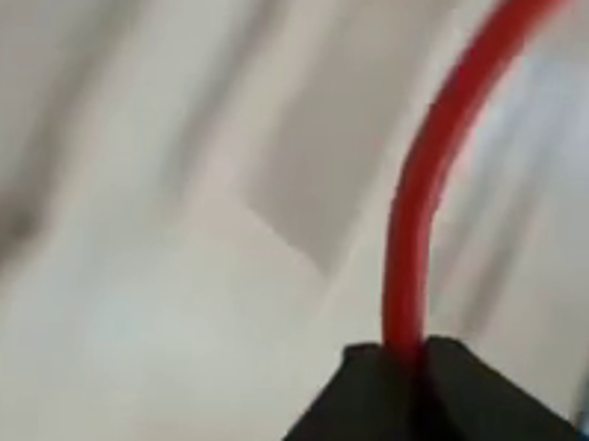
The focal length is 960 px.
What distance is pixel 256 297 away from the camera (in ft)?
0.795

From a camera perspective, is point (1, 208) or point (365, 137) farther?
point (365, 137)

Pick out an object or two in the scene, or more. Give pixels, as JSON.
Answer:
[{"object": "red wire", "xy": [522, 7]}]

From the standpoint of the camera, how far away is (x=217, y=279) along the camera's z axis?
23.1cm

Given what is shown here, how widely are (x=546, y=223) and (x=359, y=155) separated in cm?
11.7

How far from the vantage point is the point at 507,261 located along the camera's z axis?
336 mm

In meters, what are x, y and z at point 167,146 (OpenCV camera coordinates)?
(-0.028, -0.016, 0.212)

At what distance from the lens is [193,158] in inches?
8.63

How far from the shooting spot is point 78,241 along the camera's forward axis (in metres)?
0.199

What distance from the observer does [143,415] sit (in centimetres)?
22.0

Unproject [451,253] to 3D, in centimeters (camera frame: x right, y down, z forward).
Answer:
(5.0, 1.1, 30.8)

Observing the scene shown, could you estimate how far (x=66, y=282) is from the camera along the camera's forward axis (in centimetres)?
19.9

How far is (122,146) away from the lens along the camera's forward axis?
203mm

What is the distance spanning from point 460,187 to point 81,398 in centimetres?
14.8

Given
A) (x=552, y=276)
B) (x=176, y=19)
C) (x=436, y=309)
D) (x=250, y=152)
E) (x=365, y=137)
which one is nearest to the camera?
(x=176, y=19)

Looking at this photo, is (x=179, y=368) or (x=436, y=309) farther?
(x=436, y=309)

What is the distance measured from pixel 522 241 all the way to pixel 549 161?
3.1 centimetres

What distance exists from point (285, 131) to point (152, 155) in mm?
42
